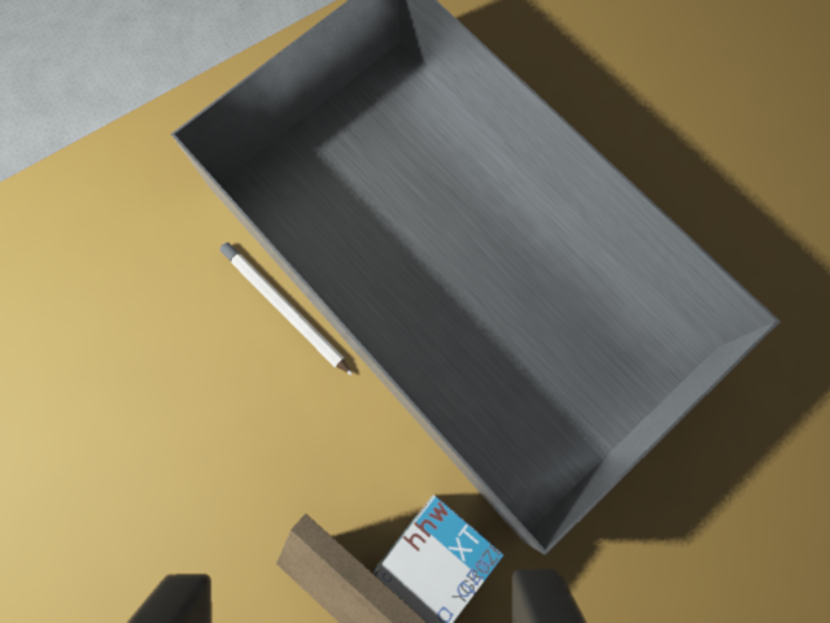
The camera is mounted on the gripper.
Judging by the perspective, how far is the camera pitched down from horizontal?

76 degrees

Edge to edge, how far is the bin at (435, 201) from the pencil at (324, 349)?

0.9 centimeters

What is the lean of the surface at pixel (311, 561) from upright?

27 degrees

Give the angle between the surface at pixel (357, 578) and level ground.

26 degrees

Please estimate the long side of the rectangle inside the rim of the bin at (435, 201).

34.0 centimeters

